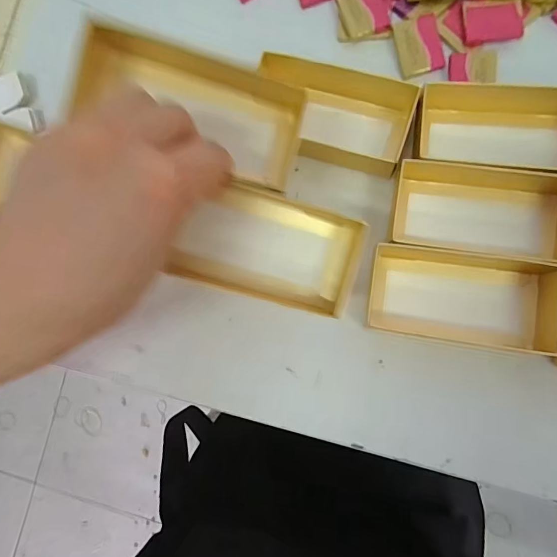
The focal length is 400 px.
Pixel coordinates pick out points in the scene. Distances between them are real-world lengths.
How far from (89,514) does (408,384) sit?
1.058 m

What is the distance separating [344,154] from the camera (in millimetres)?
268

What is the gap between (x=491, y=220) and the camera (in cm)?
28.1

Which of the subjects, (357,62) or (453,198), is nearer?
(453,198)

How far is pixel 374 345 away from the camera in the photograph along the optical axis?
10.91 inches

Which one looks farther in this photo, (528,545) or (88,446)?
(88,446)

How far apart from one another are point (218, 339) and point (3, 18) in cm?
34.0

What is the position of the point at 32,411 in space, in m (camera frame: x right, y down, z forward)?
(-0.661, 0.359, 1.065)

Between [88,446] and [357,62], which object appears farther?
[88,446]

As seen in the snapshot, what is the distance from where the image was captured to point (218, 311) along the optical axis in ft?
0.969

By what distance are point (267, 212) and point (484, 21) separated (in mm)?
222

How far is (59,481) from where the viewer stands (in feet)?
3.372

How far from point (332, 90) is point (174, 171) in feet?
0.636

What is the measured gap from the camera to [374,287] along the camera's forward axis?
28.1 cm

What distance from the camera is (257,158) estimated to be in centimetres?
23.4

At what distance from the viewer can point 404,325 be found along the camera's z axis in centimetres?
27.8

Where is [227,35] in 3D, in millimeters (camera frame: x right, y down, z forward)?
(-53, -251, 424)

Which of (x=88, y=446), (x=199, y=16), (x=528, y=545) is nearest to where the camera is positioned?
(x=199, y=16)

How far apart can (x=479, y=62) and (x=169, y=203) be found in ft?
0.866

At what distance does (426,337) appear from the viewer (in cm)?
27.6

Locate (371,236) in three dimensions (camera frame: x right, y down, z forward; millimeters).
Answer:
(67, -30, 288)

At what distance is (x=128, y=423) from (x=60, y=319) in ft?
3.187

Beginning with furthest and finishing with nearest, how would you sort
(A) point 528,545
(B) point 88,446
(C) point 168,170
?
(B) point 88,446, (A) point 528,545, (C) point 168,170
